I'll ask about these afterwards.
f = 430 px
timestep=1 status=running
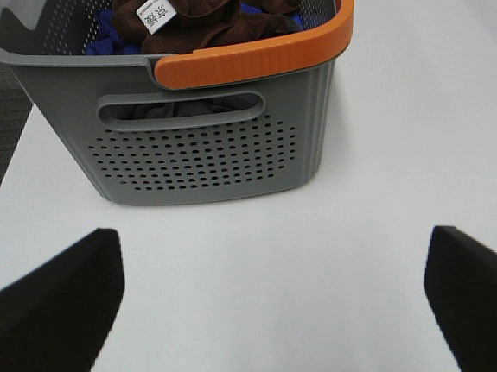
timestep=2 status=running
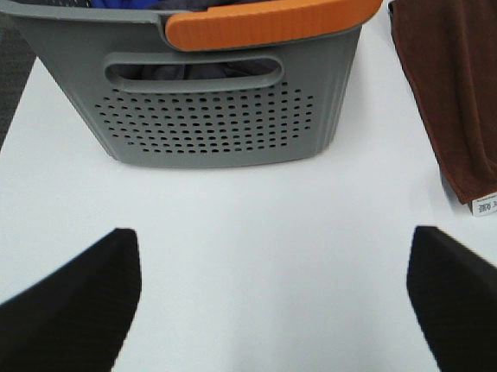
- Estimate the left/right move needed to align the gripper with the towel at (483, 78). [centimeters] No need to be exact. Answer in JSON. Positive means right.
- {"right_cm": 24}
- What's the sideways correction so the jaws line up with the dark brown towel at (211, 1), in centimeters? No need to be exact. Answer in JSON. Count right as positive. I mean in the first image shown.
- {"right_cm": -6}
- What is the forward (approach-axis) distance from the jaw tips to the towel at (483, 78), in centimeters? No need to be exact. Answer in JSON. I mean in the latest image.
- {"result_cm": 36}
